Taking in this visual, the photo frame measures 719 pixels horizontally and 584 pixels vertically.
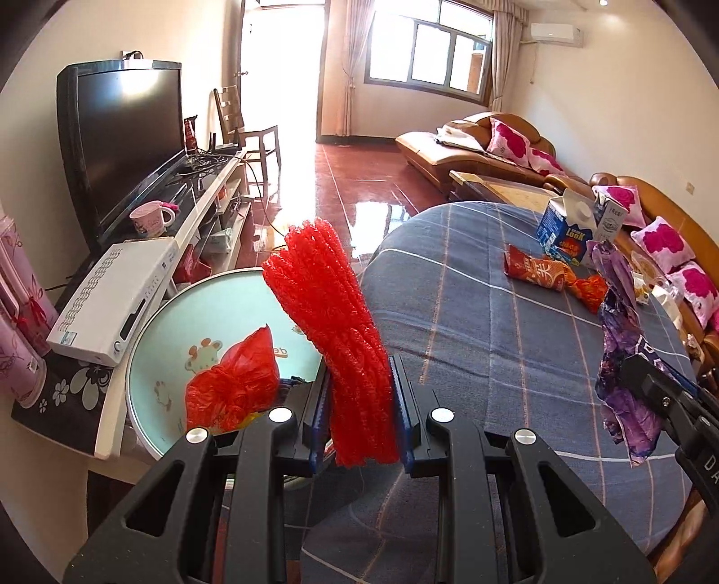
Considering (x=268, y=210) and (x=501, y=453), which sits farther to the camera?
(x=268, y=210)

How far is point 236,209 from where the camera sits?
1287 millimetres

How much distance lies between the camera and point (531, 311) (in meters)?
0.264

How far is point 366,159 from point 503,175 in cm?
144.6

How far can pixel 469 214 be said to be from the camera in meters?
0.405

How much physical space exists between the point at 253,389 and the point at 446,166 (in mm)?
2022

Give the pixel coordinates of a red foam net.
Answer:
(332, 323)

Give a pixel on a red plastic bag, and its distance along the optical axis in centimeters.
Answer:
(233, 377), 26.6 centimeters

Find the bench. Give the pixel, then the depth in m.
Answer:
(494, 359), 0.208 m

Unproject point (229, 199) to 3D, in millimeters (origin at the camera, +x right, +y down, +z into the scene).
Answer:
(-606, -449, 1140)

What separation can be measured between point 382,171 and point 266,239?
1478mm

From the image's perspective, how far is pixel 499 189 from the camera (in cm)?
107.6

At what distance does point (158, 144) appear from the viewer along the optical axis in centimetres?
70.2

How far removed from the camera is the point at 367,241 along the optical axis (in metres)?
1.522

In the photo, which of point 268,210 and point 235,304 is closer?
point 235,304

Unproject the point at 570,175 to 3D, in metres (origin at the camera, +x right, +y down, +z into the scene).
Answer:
(2.346, -1.334, 2.200)

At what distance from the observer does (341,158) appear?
2.642 metres

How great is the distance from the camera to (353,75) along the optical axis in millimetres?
2561

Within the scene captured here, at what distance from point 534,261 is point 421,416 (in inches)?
12.52

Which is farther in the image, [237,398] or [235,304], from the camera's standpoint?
[235,304]

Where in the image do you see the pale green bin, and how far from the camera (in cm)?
(157,323), 22.0 cm
